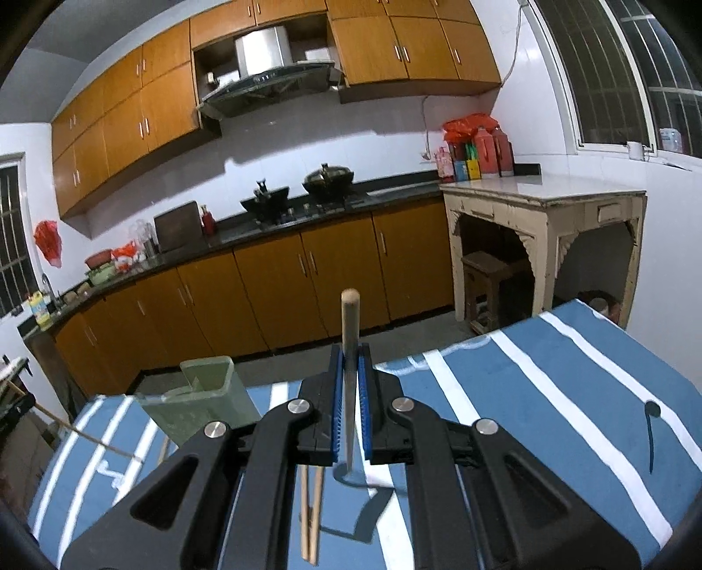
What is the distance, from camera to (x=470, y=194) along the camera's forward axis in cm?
100.7

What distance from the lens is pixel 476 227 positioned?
1379mm

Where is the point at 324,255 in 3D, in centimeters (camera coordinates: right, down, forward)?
(-13.5, -15.2, 141.0)

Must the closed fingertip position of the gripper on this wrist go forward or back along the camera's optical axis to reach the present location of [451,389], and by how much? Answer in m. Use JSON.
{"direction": "forward", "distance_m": 0.224}

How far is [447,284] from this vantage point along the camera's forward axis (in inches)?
61.12

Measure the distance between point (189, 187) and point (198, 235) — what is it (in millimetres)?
382

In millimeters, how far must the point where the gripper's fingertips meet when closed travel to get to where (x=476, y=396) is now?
291

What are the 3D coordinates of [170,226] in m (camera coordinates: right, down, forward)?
(-1.377, -0.441, 1.710)

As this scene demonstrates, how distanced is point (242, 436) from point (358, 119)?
2011mm

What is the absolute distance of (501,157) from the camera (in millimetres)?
1496

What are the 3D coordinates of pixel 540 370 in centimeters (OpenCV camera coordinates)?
(29.1, 13.3, 32.6)

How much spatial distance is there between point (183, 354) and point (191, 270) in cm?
63.6

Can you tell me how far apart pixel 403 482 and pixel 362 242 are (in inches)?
49.29

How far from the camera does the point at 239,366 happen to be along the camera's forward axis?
1.568 meters

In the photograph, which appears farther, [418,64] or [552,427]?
[418,64]

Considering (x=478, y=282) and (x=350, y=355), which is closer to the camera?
(x=350, y=355)

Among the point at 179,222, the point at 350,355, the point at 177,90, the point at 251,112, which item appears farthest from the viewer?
the point at 179,222

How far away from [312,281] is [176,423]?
48.45 inches

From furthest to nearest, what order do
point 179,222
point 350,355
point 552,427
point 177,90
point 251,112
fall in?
point 179,222, point 251,112, point 177,90, point 552,427, point 350,355

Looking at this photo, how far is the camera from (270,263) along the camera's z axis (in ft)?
4.565

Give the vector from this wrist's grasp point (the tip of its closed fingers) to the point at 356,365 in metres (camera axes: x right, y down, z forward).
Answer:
(0.001, -0.003, -0.022)

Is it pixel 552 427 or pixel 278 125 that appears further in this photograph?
pixel 278 125

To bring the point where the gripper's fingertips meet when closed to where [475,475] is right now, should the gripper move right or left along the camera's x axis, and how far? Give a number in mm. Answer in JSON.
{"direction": "right", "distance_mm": 32}

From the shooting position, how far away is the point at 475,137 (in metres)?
1.464

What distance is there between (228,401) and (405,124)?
6.631ft

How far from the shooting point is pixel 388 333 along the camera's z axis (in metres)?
1.606

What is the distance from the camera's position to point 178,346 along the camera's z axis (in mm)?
1510
